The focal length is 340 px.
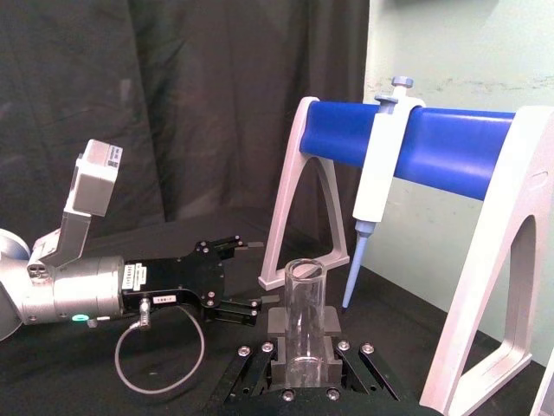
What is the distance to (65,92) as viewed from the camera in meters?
0.575

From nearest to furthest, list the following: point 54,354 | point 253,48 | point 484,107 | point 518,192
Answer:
point 518,192
point 54,354
point 484,107
point 253,48

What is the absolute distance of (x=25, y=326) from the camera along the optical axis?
1.441ft

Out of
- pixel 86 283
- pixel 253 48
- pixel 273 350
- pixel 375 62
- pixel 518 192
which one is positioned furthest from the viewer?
pixel 375 62

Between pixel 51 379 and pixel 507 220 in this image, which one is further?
pixel 51 379

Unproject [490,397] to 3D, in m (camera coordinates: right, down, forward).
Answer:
(0.214, 0.189, 0.339)

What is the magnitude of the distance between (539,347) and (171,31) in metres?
0.912

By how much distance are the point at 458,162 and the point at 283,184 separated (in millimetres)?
254

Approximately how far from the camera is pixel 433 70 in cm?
68.9

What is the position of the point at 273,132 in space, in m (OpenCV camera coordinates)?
(-0.006, -0.177, 0.790)

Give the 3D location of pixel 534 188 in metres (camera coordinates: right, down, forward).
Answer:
(0.192, -0.015, 0.251)

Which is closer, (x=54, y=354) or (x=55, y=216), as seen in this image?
(x=54, y=354)

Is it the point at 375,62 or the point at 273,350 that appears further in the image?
the point at 375,62

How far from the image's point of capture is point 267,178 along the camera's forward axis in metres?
0.829

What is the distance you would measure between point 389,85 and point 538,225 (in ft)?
1.924

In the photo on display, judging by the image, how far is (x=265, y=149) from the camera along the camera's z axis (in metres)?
0.800

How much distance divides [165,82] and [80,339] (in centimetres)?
46.9

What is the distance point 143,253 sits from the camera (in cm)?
63.2

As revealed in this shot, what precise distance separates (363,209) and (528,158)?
0.141 meters

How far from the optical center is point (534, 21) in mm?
539

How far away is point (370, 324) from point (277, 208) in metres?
0.207

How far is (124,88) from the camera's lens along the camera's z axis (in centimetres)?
61.5

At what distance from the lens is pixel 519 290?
0.329m
